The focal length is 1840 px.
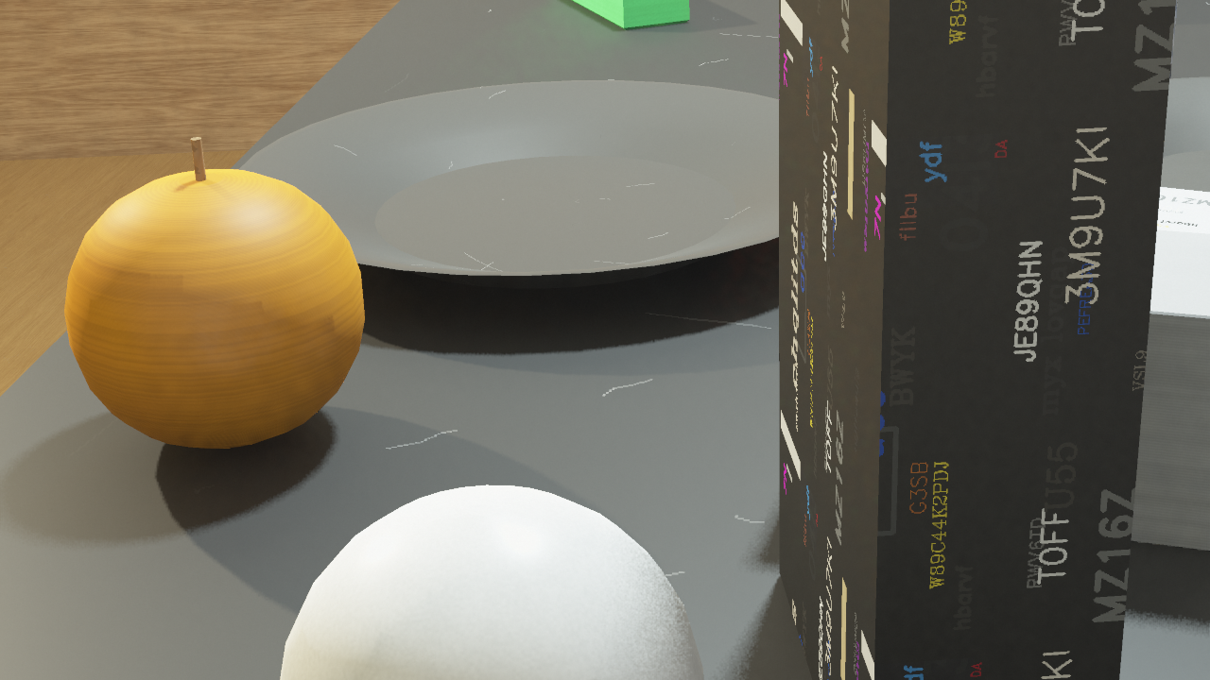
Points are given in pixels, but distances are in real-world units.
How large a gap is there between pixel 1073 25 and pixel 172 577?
0.235m

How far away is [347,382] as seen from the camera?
0.490 metres

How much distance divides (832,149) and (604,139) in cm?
37.3

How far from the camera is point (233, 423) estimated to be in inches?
16.98

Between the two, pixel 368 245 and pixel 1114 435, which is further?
pixel 368 245

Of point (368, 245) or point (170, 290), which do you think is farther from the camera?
point (368, 245)

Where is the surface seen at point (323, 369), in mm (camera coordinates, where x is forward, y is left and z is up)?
(437, 67, -7)

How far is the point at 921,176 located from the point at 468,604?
0.088m

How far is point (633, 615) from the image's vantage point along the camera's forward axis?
0.890ft

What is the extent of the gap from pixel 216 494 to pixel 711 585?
124 mm

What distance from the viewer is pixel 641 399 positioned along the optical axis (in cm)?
47.3

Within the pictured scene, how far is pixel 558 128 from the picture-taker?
66.9 centimetres

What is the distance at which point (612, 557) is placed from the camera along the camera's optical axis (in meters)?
0.277

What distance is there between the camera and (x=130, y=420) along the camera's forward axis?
0.437m

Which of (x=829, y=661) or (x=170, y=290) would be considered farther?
(x=170, y=290)

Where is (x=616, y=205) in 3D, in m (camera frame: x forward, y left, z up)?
(0.605, -0.004, 0.044)

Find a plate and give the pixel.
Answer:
(543, 179)

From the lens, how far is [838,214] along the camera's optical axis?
29.3cm
